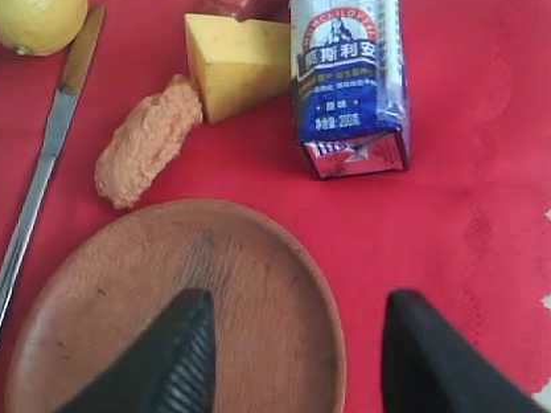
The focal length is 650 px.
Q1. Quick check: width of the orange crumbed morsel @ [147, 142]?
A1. ~3.0 cm.

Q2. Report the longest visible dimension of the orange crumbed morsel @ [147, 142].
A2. ~6.8 cm.

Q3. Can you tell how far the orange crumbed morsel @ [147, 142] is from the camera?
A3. ~31.3 cm.

